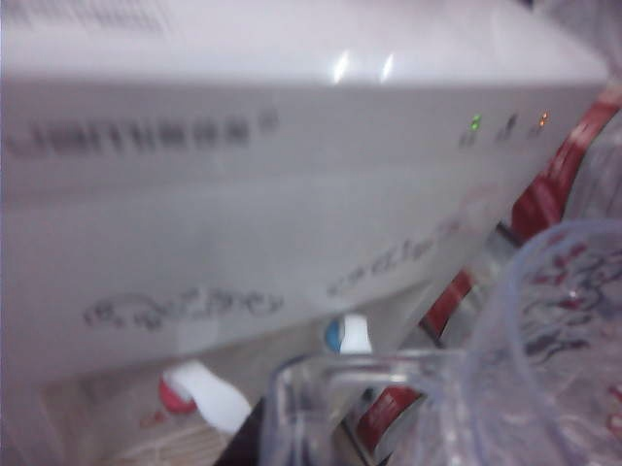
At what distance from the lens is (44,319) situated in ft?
0.513

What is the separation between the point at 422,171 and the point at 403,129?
0.096 feet

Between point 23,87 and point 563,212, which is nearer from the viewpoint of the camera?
point 23,87

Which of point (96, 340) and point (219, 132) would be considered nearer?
point (219, 132)

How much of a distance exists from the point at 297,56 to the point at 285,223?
6.4 centimetres

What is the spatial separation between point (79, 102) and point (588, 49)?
0.229 meters

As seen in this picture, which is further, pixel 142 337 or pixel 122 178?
pixel 142 337

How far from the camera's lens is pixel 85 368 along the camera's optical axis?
187mm

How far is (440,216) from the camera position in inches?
8.70

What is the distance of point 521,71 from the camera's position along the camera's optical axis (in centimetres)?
17.5

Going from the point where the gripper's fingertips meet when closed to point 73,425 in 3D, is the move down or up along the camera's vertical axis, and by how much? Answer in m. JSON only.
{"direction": "down", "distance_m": 0.068}

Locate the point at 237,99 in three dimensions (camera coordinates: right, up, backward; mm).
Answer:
(-23, 38, -125)

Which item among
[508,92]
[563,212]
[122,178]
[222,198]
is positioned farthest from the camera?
[563,212]

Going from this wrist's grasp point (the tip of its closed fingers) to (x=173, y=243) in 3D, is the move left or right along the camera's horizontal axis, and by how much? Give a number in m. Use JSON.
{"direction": "left", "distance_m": 0.042}

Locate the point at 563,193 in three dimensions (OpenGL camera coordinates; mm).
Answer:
(246, 41, -448)

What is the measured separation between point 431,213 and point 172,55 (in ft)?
0.468

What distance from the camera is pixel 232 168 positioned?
0.141 meters

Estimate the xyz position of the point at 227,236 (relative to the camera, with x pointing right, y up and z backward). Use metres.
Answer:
(-0.034, -0.001, -0.163)

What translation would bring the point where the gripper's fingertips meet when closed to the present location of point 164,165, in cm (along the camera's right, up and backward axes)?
(-3.6, 5.8, -3.5)

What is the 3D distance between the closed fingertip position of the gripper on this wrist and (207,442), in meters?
0.354

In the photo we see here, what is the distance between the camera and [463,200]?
0.725ft

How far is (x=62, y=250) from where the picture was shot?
0.137 m

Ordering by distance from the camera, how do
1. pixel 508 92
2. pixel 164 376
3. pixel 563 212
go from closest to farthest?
pixel 508 92
pixel 164 376
pixel 563 212

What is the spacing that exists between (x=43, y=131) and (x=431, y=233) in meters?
0.178

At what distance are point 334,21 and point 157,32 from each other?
0.206 feet

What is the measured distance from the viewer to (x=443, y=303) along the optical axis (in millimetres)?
661

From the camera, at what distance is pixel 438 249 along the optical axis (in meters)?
0.249
